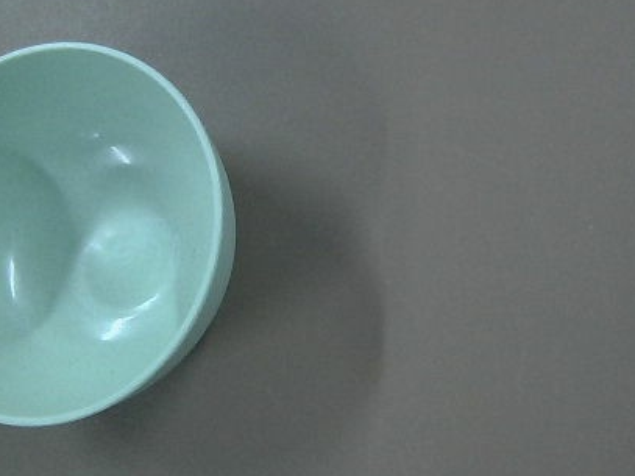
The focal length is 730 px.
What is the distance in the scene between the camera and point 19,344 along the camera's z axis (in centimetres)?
29.4

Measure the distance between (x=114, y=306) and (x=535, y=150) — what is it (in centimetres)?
18.1

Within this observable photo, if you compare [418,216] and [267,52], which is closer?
[418,216]

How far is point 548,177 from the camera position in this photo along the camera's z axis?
27.4 centimetres

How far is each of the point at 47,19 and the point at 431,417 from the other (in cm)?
25.1

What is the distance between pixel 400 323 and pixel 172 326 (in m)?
0.090

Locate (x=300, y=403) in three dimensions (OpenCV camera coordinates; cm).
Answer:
(-0.7, 6.5, 28.3)

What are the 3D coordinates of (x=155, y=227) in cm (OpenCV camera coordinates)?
(-6.7, -0.4, 30.8)

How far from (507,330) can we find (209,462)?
5.06 inches

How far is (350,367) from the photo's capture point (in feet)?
0.920

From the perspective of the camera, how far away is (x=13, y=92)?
0.943ft

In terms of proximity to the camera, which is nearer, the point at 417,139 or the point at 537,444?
the point at 537,444

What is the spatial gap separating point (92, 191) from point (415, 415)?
16.3 centimetres

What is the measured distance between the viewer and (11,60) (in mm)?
279

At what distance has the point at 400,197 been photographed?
11.37 inches

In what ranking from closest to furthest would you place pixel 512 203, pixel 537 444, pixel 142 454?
pixel 537 444 < pixel 512 203 < pixel 142 454

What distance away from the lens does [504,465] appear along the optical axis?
0.845ft

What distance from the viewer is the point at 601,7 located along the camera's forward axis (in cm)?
28.2

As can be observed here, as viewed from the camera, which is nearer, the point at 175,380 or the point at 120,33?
the point at 175,380

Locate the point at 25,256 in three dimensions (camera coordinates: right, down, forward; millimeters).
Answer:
(-121, 8, 311)

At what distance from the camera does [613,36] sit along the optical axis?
0.278 metres

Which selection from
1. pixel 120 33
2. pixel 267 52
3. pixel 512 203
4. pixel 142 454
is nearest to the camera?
pixel 512 203

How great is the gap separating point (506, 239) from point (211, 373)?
0.423 ft
